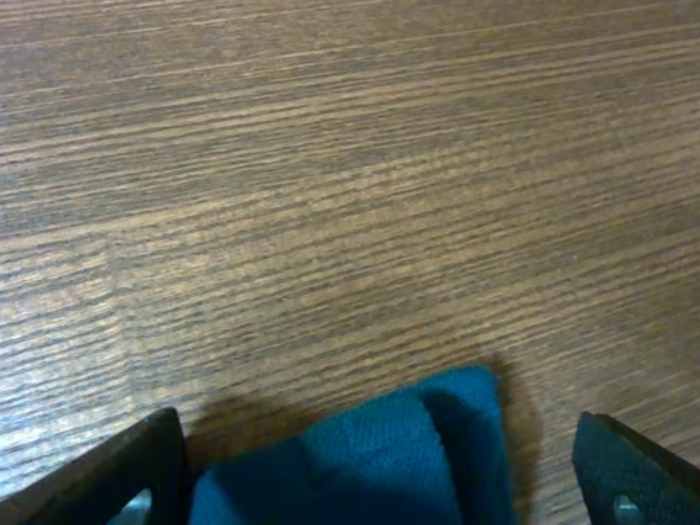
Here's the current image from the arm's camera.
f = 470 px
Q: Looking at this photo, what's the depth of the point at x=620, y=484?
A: 7.5cm.
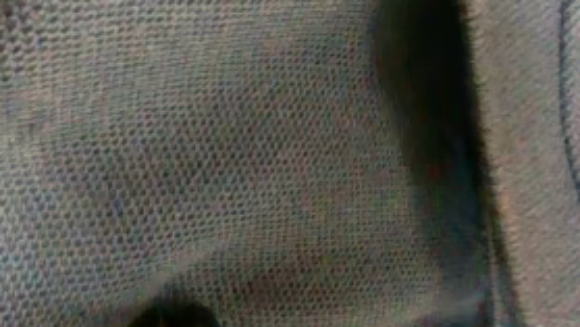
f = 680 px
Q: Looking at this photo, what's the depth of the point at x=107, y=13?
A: 6.8cm.
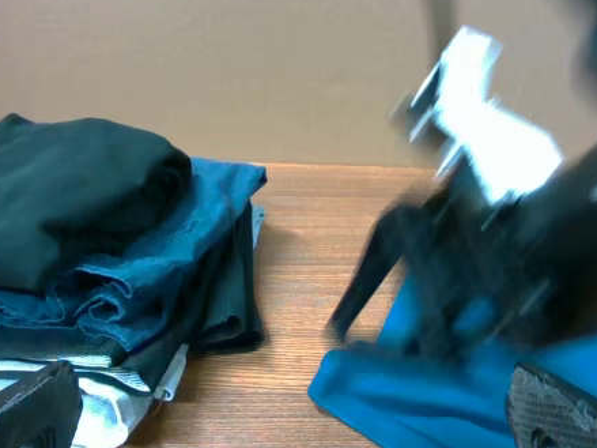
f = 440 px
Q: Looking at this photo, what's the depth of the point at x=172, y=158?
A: 33.9cm.
